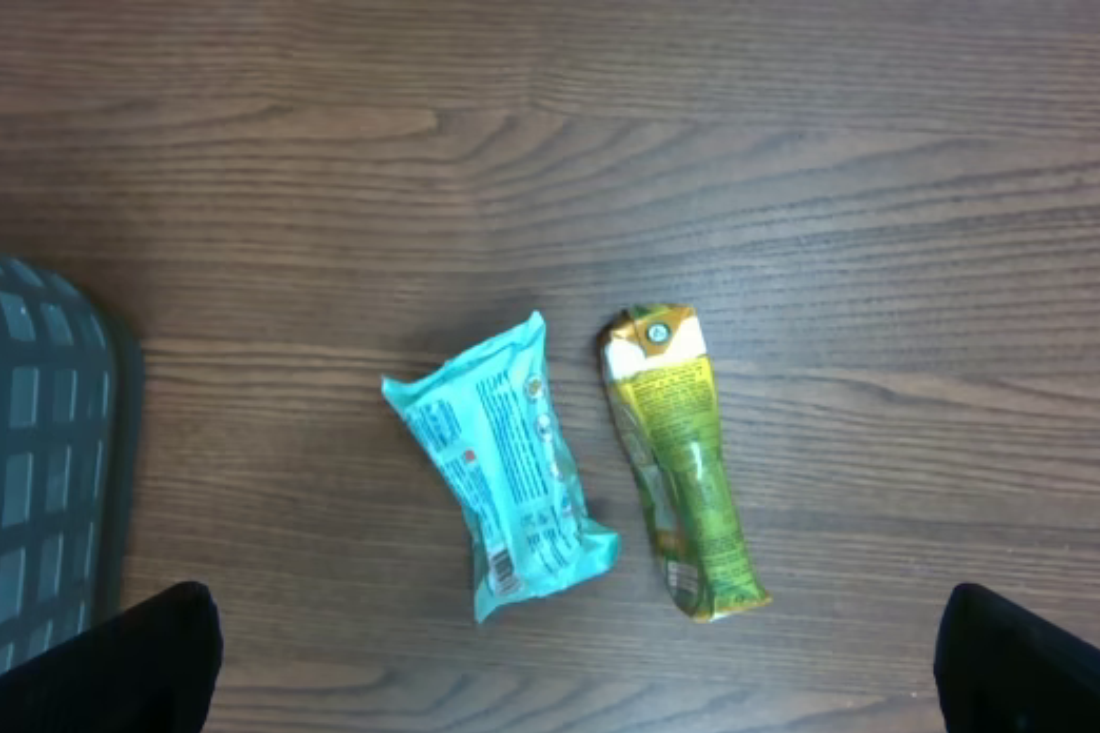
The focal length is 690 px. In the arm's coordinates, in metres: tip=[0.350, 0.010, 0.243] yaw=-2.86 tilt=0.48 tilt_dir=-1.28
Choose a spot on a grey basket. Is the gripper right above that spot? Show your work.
Grey basket: pixel (11, 361)
Where the gripper would land: (567, 465)
Error right in the image: about -0.198 m
Error up in the image: about 0.044 m
Image right, in the arm's axes = (cos(yaw), sin(yaw)) = (cos(-2.86), sin(-2.86)) = (-0.961, -0.278)
Image up, in the arm's axes = (-sin(yaw), cos(yaw)) = (0.278, -0.961)
Move = error right * image right + error up * image up = -0.198 * (-0.961, -0.278) + 0.044 * (0.278, -0.961) = (0.203, 0.013) m
Target = tip + move = (0.350, 0.010) + (0.203, 0.013) = (0.553, 0.023) m
Length of the move = sqrt(0.203^2 + 0.013^2) = 0.203 m
Lined up (within 0.02 m)? 0.203 >= 0.02, so no
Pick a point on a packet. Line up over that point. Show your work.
Packet: pixel (475, 411)
Where the gripper would land: (567, 465)
Error right in the image: about -0.043 m
Error up in the image: about 0.025 m
Image right, in the arm's axes = (cos(yaw), sin(yaw)) = (cos(-2.86), sin(-2.86)) = (-0.961, -0.278)
Image up, in the arm's axes = (-sin(yaw), cos(yaw)) = (0.278, -0.961)
Move = error right * image right + error up * image up = -0.043 * (-0.961, -0.278) + 0.025 * (0.278, -0.961) = (0.048, -0.012) m
Target = tip + move = (0.350, 0.010) + (0.048, -0.012) = (0.398, -0.002) m
Length of the move = sqrt(0.048^2 + (-0.012)^2) = 0.049 m
Lined up before moving (within 0.02 m)? 0.049 >= 0.02, so no
